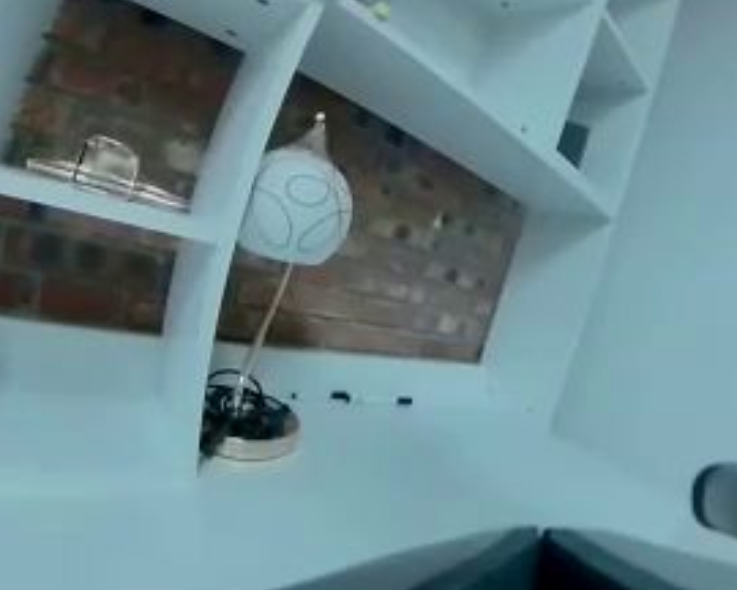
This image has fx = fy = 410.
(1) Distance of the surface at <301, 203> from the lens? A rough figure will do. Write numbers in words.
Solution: Forty-four centimetres
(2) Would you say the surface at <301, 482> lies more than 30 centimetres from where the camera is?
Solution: Yes
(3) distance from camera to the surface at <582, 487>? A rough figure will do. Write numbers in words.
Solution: Fifty-nine centimetres
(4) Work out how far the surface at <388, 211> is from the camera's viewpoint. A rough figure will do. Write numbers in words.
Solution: Eighty-five centimetres
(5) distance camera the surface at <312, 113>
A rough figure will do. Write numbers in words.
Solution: Seventy-two centimetres
